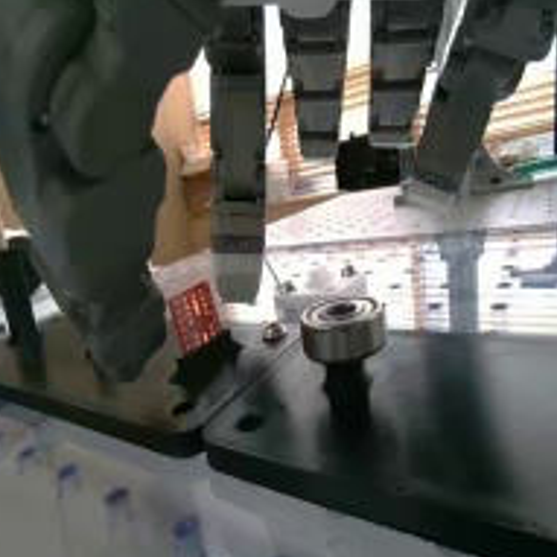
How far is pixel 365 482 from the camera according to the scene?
79mm

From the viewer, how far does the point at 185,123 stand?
3526 mm

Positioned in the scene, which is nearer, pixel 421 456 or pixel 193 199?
pixel 421 456

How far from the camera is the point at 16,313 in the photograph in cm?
22.5

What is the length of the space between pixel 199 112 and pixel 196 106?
47 mm

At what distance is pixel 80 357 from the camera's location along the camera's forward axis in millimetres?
185

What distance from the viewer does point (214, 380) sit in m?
0.13

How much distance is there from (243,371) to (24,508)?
0.07 m

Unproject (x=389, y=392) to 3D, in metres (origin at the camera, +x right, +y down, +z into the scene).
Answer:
(0.030, 0.023, 0.107)

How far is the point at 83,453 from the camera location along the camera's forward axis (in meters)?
0.12

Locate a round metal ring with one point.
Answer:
(342, 330)

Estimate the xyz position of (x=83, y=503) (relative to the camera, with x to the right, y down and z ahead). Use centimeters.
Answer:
(-5.0, 4.4, 10.3)

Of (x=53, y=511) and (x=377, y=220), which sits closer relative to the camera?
(x=53, y=511)

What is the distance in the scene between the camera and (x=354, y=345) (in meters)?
0.10

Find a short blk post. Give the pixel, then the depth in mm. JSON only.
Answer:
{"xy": [345, 386], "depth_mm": 110}

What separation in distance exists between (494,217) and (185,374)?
0.28 metres

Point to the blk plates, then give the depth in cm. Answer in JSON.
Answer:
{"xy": [450, 430], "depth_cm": 8.8}

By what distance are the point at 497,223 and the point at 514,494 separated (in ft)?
0.88

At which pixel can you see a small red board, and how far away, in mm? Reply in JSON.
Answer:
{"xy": [196, 316], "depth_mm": 148}

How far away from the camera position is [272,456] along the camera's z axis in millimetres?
93
